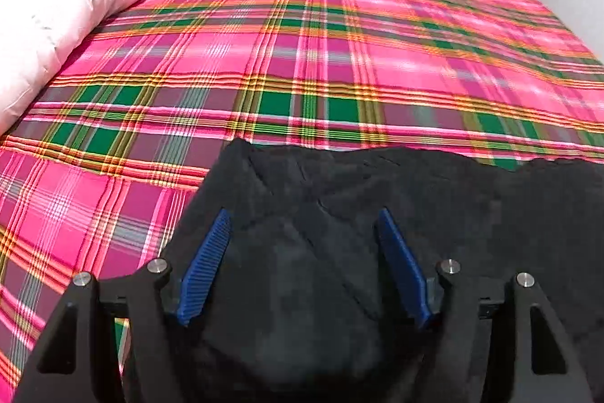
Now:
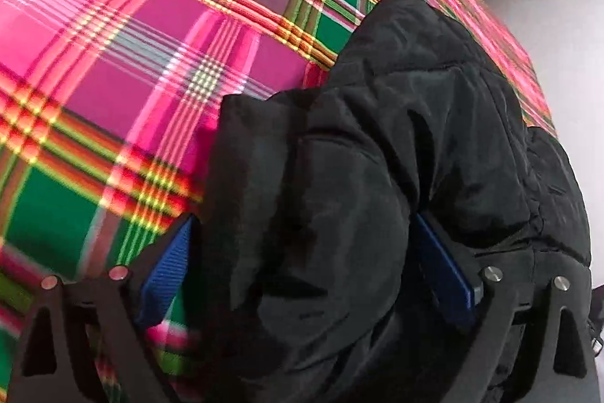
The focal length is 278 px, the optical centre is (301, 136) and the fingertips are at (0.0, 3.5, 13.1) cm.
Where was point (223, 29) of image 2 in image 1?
[174, 201]
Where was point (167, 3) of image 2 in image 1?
[137, 196]
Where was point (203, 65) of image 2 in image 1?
[165, 234]
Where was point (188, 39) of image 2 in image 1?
[154, 219]
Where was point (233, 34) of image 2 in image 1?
[180, 203]
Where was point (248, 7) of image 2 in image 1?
[188, 174]
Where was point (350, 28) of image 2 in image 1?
[281, 143]
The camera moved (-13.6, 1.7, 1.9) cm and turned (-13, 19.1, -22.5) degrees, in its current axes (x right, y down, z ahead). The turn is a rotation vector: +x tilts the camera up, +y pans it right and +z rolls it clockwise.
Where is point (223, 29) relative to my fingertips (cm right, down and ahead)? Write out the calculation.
In image 1: (174, 201)
Lens distortion: too large to triangulate
Depth ~ 15.6 cm
Right of the camera ~ -4.8 cm
Down from the camera ~ -6.6 cm
From the fingertips = (right, down, depth) - fingertips = (-4.8, -6.6, 15.6) - (0.0, 3.5, 13.1) = (-4.8, -10.1, 2.5) cm
Between the fingers? no
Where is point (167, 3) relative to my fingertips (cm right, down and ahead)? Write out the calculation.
In image 1: (137, 196)
Lens distortion: too large to triangulate
Depth ~ 13.9 cm
Right of the camera ~ -8.1 cm
Down from the camera ~ -8.0 cm
From the fingertips = (right, down, depth) - fingertips = (-8.1, -8.0, 13.9) - (0.0, 3.5, 13.1) = (-8.1, -11.5, 0.8) cm
Between the fingers? no
